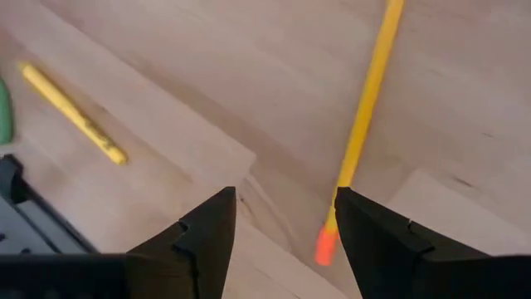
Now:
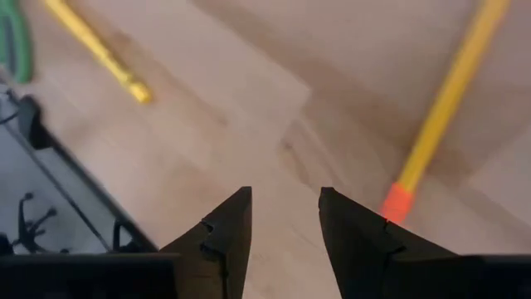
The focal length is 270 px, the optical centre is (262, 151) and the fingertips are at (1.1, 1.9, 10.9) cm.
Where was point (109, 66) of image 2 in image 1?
[88, 133]
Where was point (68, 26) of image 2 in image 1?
[48, 98]
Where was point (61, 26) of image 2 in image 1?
[41, 97]
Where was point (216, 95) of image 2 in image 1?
[181, 157]
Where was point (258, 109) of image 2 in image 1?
[216, 169]
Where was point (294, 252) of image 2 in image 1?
[254, 286]
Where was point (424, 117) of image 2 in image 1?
[339, 176]
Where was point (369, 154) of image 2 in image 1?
[304, 205]
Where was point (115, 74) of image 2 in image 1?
[93, 139]
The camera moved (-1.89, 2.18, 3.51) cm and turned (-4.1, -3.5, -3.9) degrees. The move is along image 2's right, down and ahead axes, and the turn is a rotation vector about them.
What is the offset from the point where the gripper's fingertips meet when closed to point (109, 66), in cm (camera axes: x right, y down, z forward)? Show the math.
In image 1: (88, 133)
Lens distortion: small
Without the rotation = (88, 133) rotated by (4.1, 3.5, 3.9) degrees = (111, 104)
Disparity in y = 104 − 66 = 38 px
Pixels from centre = 104 − 151 = -47 px
Depth = (focal length × move down − pixels from centre × move ahead) ÷ disparity = (270 × 2.18 − (-47) × 3.51) ÷ 38 = (588.6 − (-164.97)) ÷ 38 = 753.57 ÷ 38 = 19.8 cm
Right of the camera = (x − centre x) × depth ÷ focal length = (109 − 262) × 19.8 ÷ 270 = -11.2 cm
Down from the camera = (y − centre y) × depth ÷ focal length = (66 − 151) × 19.8 ÷ 270 = -6.2 cm
From the fingertips = (right, down, depth) − fingertips = (-11.2, -6.2, 19.8) − (1.1, 1.9, 10.9) = (-12.3, -8.1, 8.9) cm
If I closed now, would that point be between the fingertips? no
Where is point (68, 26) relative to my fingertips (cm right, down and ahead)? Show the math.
In image 1: (48, 98)
Lens distortion: small
Without the rotation = (48, 98) rotated by (4.1, 3.5, 3.9) degrees = (75, 67)
Disparity in y = 67 − 26 = 41 px
Pixels from centre = 67 − 151 = -84 px
Depth = (focal length × move down − pixels from centre × move ahead) ÷ disparity = (270 × 2.18 − (-84) × 3.51) ÷ 41 = (588.6 − (-294.84)) ÷ 41 = 883.44 ÷ 41 = 21.5 cm
Right of the camera ≈ -15.7 cm
Down from the camera ≈ -10.2 cm
From the fingertips = (right, down, depth) − fingertips = (-15.7, -10.2, 21.5) − (1.1, 1.9, 10.9) = (-16.8, -12.1, 10.6) cm
If I closed now, would that point be between the fingertips? no
